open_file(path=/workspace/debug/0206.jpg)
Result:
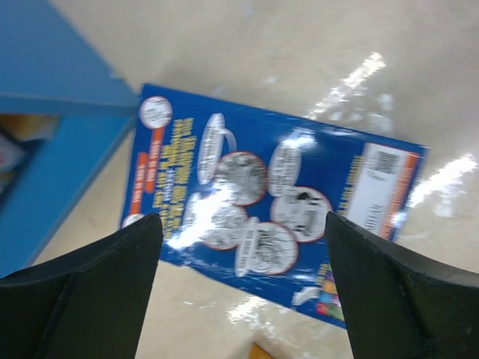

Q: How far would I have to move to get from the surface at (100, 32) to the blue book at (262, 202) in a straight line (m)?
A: 0.194 meters
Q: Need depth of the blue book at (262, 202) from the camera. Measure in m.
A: 0.203 meters
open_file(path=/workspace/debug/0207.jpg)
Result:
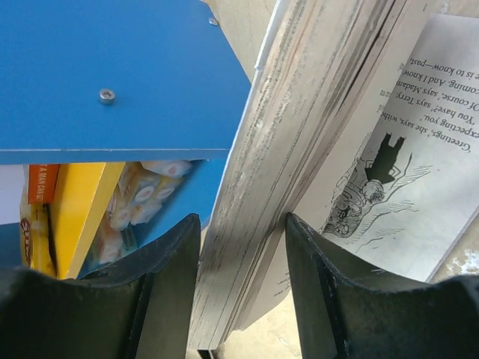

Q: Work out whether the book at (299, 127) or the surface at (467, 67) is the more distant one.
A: The surface at (467, 67)
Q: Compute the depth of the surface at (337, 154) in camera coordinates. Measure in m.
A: 0.144 meters
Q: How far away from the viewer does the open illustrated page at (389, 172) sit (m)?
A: 0.183 meters
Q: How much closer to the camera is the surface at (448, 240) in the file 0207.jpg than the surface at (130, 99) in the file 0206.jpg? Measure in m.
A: 0.064 meters
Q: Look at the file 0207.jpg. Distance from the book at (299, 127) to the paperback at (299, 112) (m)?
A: 0.006 meters
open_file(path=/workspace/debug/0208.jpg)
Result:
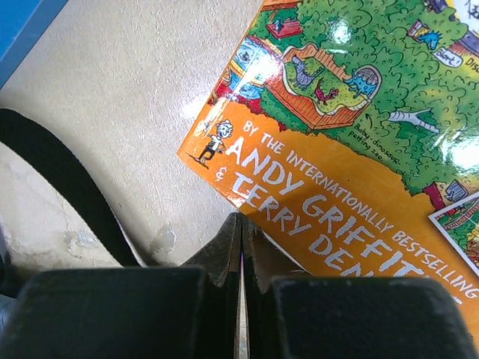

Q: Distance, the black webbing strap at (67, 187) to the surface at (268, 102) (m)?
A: 0.137 meters
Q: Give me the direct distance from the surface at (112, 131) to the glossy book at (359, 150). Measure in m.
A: 0.131 meters
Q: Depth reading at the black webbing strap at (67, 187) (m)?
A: 0.174 meters
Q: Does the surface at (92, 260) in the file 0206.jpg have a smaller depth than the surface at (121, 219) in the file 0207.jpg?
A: Yes
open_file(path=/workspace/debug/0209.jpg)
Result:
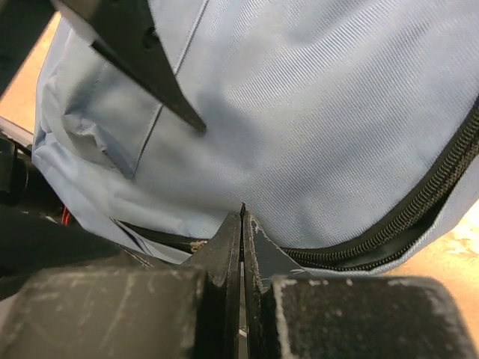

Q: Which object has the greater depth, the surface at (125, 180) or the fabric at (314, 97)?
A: The surface at (125, 180)
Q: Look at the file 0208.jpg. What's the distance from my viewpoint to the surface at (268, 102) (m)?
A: 0.105 meters
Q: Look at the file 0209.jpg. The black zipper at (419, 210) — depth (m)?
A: 0.139 meters
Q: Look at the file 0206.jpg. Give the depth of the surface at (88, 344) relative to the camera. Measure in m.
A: 0.079 meters
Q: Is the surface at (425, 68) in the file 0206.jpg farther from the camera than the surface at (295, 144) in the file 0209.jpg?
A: Yes
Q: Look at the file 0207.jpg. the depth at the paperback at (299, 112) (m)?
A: 0.114 meters
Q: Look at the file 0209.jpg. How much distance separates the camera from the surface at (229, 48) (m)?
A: 0.171 meters
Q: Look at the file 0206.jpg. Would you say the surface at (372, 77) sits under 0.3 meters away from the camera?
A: Yes
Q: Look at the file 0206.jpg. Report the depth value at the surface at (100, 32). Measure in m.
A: 0.240 meters
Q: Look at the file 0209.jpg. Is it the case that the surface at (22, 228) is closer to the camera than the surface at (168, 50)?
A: Yes
